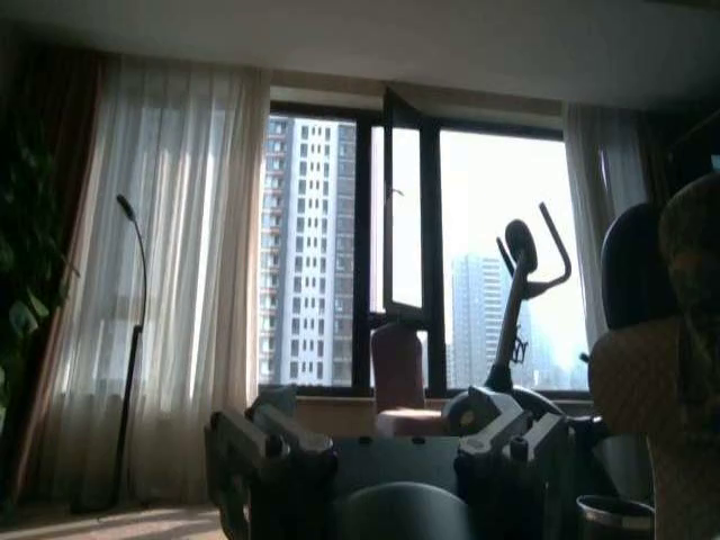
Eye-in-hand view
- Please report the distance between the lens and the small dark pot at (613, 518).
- about 1.10 m
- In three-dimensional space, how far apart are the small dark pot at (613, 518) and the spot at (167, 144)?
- about 3.04 m
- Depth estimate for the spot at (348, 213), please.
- about 3.00 m
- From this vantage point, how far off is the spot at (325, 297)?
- about 2.85 m
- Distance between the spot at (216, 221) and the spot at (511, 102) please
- about 2.45 m
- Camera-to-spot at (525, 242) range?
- about 2.02 m
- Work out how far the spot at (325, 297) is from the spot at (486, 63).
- about 1.76 m
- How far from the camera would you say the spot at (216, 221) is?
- about 2.64 m
